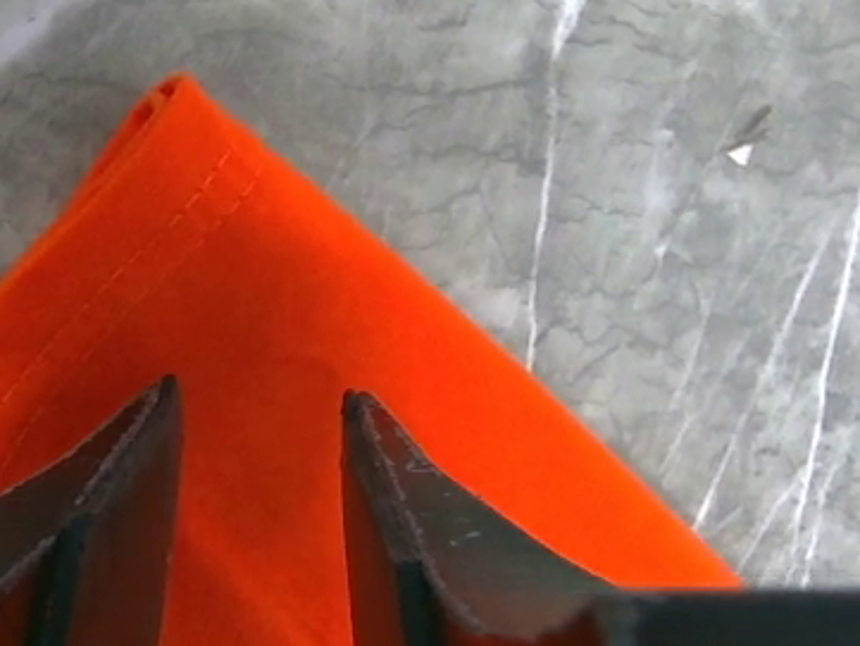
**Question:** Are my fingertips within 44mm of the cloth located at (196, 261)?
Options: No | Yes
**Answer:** Yes

